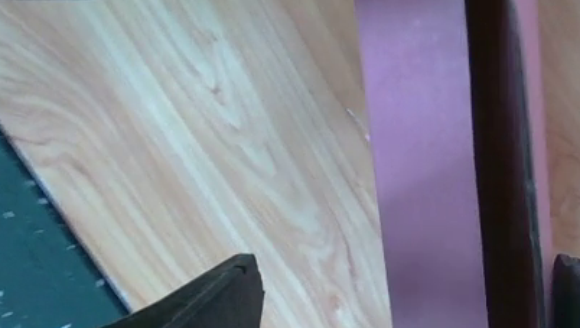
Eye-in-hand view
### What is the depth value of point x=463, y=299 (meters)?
Depth: 0.130 m.

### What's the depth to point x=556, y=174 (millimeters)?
It's 197 mm away.

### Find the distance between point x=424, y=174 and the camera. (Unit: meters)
Its depth is about 0.130 m.

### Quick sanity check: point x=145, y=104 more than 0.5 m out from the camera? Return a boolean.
false

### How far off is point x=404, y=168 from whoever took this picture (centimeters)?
Maybe 13.1 cm.

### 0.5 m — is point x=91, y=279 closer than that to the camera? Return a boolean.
true

